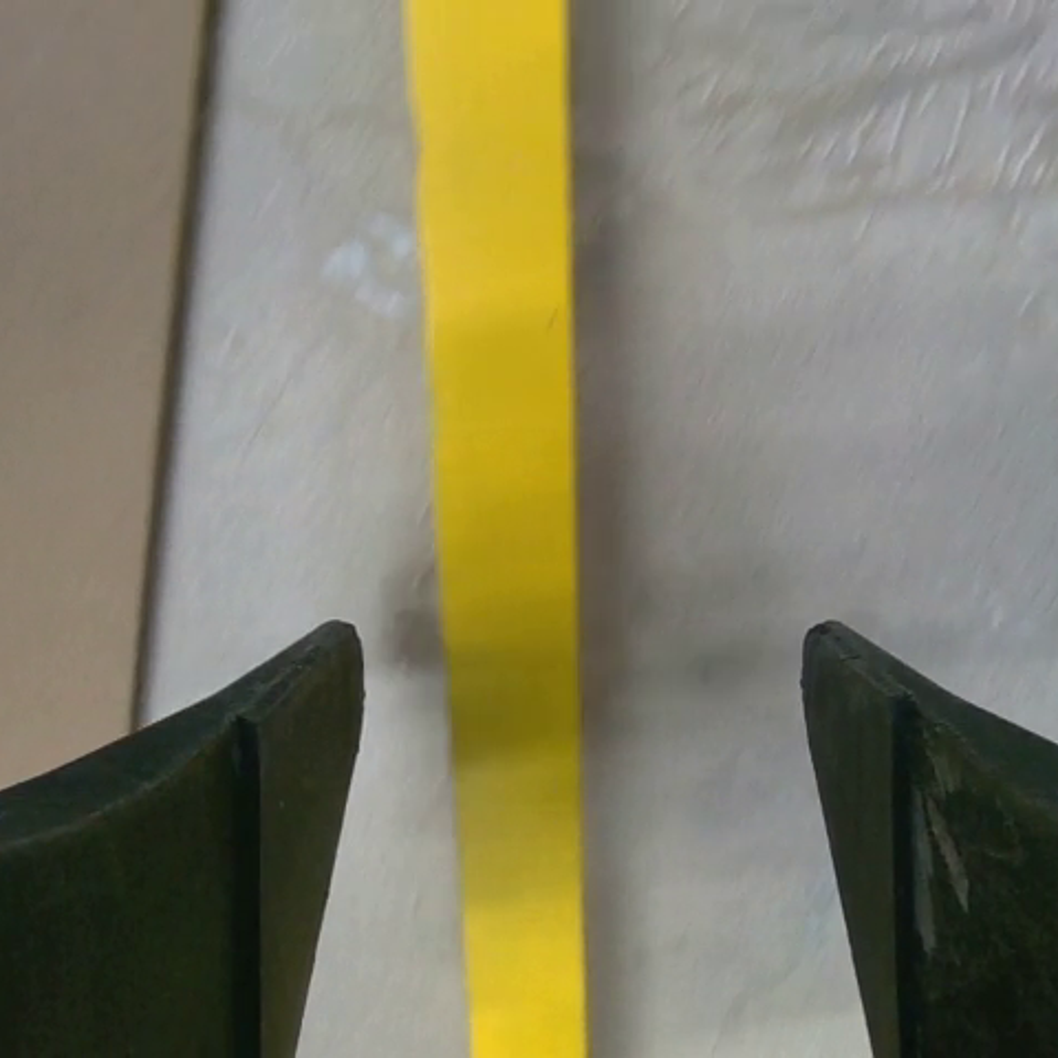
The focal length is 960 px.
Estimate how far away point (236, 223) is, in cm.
14.4
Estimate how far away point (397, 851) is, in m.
0.175
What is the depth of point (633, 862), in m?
0.177
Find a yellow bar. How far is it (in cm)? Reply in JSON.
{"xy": [488, 45], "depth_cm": 12.6}
